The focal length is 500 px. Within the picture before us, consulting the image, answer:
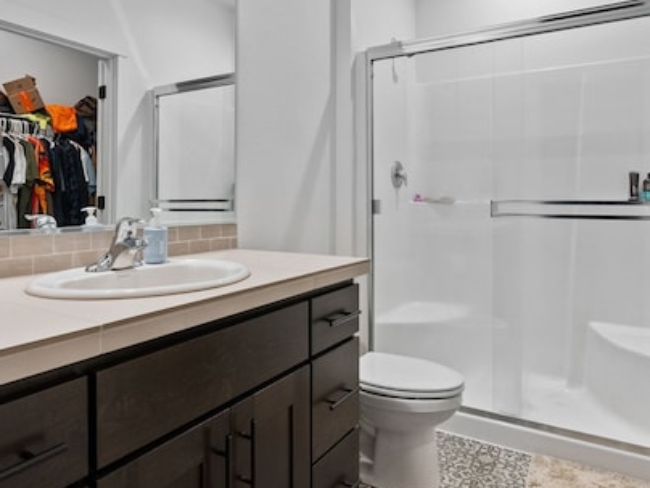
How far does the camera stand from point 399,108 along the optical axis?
8.28 ft

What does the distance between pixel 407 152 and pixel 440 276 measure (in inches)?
25.6

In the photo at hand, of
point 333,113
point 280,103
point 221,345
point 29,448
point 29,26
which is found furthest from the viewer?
point 333,113

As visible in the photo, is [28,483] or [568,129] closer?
[28,483]

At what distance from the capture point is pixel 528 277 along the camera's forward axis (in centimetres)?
239

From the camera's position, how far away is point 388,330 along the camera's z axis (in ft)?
8.43

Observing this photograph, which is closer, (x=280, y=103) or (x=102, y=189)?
(x=102, y=189)

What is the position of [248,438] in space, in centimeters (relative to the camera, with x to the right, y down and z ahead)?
(-16, 42, 111)

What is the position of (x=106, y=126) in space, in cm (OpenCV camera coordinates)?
(-64, -34, 143)

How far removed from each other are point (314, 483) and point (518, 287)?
1.46 m

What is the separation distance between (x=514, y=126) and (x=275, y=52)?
120cm

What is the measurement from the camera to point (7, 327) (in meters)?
0.78

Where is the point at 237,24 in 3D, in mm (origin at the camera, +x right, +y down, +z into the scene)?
(-330, -825, 1824)

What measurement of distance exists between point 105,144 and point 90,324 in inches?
32.2

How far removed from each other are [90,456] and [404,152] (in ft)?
6.82

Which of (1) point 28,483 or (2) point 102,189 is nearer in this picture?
(1) point 28,483

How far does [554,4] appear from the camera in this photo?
2.72 m

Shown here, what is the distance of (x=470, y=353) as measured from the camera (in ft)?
8.16

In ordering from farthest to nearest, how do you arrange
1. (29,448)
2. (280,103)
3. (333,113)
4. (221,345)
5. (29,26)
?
(333,113) → (280,103) → (29,26) → (221,345) → (29,448)

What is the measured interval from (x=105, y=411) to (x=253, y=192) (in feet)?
4.06

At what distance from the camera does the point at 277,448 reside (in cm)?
122

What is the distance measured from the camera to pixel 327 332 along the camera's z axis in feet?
4.65

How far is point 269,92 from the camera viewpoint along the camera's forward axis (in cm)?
199
